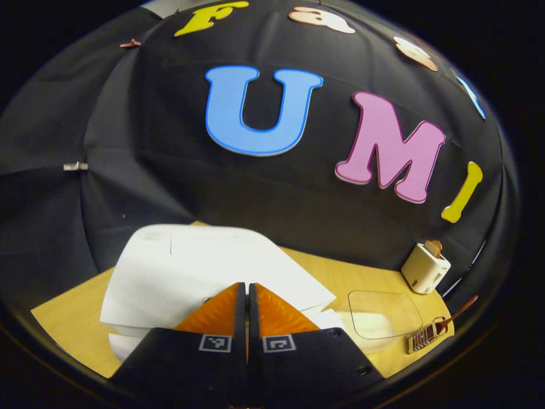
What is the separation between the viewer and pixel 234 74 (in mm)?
365

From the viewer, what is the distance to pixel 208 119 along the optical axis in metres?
0.43

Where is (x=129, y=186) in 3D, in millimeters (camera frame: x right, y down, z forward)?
(-539, -88, 535)

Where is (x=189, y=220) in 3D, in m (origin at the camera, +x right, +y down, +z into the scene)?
(-0.333, 0.073, 0.673)

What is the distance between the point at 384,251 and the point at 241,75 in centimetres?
80.1

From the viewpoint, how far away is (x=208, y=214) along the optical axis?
24.84 inches

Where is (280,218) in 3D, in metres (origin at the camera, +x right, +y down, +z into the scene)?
(0.025, 0.053, 0.584)

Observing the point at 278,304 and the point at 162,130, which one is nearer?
the point at 278,304

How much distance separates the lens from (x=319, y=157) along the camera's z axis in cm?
45.6

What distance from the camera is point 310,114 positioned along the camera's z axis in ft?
1.33

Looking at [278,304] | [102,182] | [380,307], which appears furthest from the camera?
[102,182]

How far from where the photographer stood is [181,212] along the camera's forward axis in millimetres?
650

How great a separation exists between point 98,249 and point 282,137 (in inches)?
33.22

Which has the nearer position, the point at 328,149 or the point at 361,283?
the point at 328,149

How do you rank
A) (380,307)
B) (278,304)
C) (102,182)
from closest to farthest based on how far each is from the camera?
(278,304) < (380,307) < (102,182)

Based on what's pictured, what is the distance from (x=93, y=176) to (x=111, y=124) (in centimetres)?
23.8

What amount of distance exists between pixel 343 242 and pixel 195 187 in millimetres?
557

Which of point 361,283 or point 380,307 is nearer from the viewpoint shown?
point 380,307

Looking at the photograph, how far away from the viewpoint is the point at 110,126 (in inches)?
16.28

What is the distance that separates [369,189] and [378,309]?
39.5cm

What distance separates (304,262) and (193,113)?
2.105 ft

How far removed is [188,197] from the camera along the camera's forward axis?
60.3 cm

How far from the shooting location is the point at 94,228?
17.92 inches
